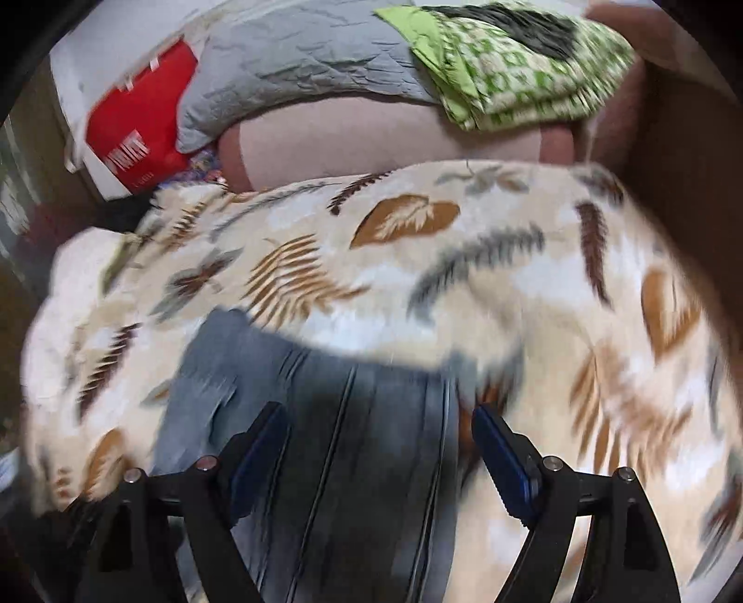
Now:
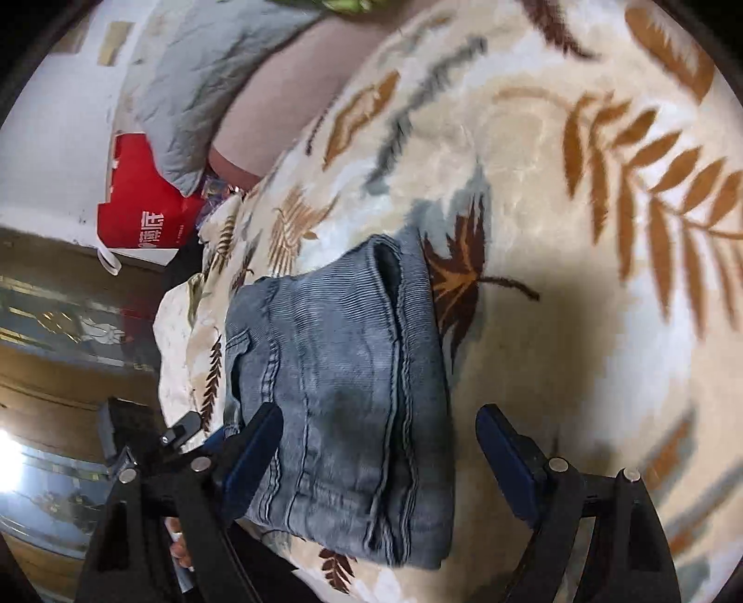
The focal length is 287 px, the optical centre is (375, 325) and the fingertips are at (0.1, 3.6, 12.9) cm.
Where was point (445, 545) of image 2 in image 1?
out of view
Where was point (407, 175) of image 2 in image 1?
[451, 319]
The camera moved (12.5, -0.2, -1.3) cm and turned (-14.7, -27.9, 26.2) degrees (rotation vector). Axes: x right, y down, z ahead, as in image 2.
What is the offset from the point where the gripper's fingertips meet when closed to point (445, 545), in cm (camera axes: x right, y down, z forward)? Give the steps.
Match in image 1: out of view, so can't triangulate
Estimated depth ≈ 11.0 cm
Right of the camera ≈ 3.5 cm
Down from the camera ≈ 11.1 cm
Offset = (right, down, depth) - fingertips = (3.5, 11.1, 11.0) - (0.1, 3.6, 12.9) = (3.4, 7.5, -1.9) cm
Between the fingers? no
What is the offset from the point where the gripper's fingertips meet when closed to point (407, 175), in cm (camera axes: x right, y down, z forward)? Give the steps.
Match in image 1: (451, 319)
Lens distortion: large, but it has little effect on this depth
Corrected for the turn = (451, 319) rotated by (14.7, 27.9, -26.2) degrees = (610, 143)
Parallax in x = 610 - 407 = 203 px
Pixels from centre = 610 - 375 = 235 px
Depth = (focal length · move right - pixels from centre · move ahead) / parallax = (287 · 12.5 - 235 · (-1.3)) / 203 = (3587.5 - (-305.5)) / 203 = 3893 / 203 = 19.2 cm
Right of the camera ≈ 2.4 cm
Down from the camera ≈ -11.3 cm
Offset = (right, down, depth) - fingertips = (2.4, -11.3, 19.2) - (0.1, 3.6, 12.9) = (2.3, -14.9, 6.3) cm
Between the fingers? no
